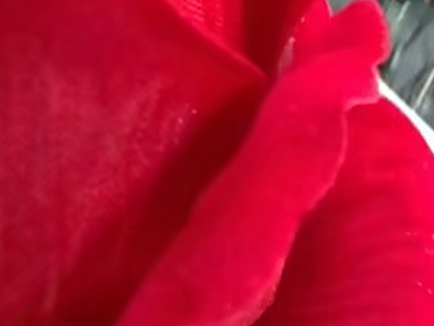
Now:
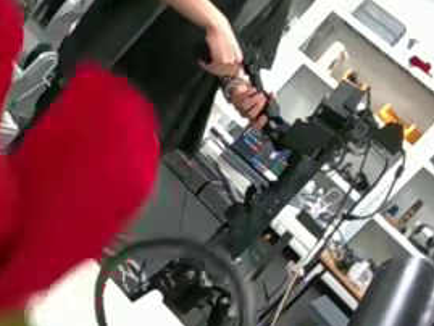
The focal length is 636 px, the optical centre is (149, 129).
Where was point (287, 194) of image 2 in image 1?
out of view
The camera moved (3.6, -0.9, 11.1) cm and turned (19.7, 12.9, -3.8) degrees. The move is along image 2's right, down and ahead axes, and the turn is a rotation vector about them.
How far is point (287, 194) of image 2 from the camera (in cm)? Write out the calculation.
Same point in image 1: out of view, so can't triangulate
Depth: about 111.5 cm
